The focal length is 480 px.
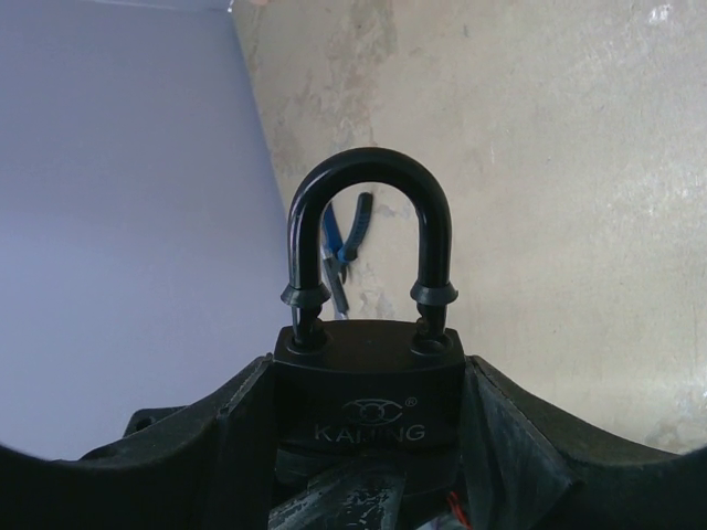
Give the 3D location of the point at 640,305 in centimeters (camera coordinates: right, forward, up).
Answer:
(20.1, 32.3, -2.8)

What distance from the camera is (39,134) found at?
700 millimetres

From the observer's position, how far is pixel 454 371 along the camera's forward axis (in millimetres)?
126

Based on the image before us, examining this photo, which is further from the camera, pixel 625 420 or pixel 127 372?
pixel 127 372

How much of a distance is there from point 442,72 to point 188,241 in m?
0.491

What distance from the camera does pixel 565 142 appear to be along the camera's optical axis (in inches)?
13.68

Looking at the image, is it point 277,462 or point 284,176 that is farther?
point 284,176

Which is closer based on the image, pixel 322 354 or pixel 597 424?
pixel 322 354

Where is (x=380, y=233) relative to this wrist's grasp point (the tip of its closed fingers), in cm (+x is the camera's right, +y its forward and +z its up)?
(2.8, 43.5, 6.6)

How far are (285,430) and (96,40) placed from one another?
0.826m

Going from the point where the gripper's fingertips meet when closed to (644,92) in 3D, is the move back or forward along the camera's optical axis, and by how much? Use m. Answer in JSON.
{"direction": "forward", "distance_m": 0.145}

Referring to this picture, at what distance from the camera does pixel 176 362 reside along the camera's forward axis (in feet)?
2.389

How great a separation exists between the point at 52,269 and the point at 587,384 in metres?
0.682

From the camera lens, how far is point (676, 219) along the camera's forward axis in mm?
291

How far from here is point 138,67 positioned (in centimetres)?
77.6

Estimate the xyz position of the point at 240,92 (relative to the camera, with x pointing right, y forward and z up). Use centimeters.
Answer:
(-19.5, 84.4, 29.9)

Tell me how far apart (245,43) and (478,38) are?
1.750 ft

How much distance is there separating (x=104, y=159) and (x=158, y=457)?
2.537ft

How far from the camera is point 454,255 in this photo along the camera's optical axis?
1.566ft

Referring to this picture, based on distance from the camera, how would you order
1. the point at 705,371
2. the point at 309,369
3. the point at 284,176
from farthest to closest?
the point at 284,176 > the point at 705,371 > the point at 309,369

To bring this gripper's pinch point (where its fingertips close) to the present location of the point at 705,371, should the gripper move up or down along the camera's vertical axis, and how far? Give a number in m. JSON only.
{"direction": "down", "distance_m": 0.041}

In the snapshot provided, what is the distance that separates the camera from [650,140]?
0.971 feet

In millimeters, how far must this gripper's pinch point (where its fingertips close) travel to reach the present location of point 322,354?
23

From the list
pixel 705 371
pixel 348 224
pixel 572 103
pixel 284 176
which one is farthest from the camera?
pixel 284 176

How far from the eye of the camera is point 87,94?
736 mm

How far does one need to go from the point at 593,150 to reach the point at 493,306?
17.1 centimetres

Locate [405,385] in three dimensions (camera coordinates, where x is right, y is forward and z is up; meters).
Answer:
(0.014, 0.124, -0.031)
